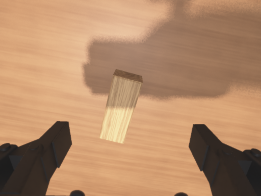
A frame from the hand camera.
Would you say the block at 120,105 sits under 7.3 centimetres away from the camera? no
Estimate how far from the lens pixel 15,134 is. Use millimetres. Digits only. 234
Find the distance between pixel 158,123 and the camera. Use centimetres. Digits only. 21.8
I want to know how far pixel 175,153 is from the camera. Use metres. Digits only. 0.238
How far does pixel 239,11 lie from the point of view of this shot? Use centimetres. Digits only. 16.1
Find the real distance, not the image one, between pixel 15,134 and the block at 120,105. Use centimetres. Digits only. 17.7
